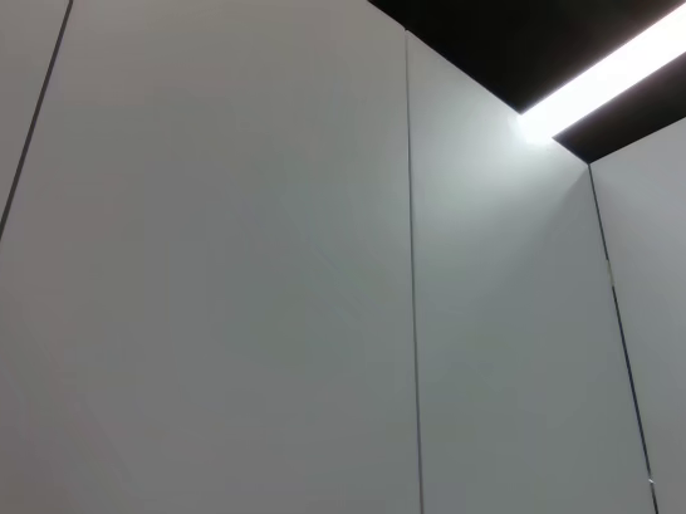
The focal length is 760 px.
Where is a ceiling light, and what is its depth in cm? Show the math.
Position in the image: (677, 32)
Edges: (608, 55), (628, 87)
Size in pixels = sqrt((628 - 608)^2 + (87 - 55)^2) = 38 px
Physical size ≈ 14.5 cm
Distance from the camera = focal length * physical size / size in pixels = 760 * 14.5 / 38 = 290.0 cm
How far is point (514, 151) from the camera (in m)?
1.059
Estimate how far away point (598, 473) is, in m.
0.914
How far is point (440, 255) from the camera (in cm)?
84.6
